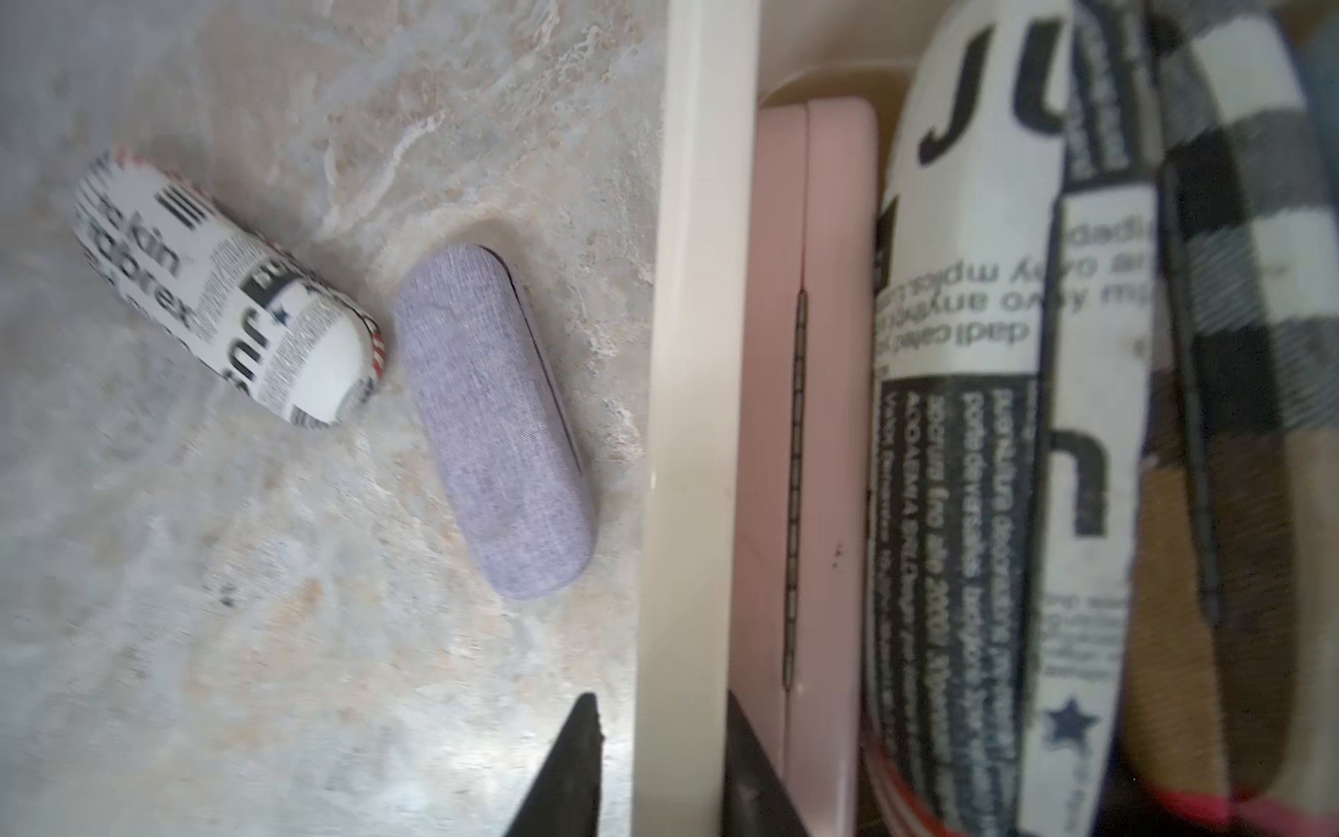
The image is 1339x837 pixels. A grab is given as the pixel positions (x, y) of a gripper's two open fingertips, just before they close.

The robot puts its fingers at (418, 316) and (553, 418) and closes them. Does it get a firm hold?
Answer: No

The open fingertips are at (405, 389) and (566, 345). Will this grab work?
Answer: Yes

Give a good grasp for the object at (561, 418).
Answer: [[426, 456], [584, 391]]

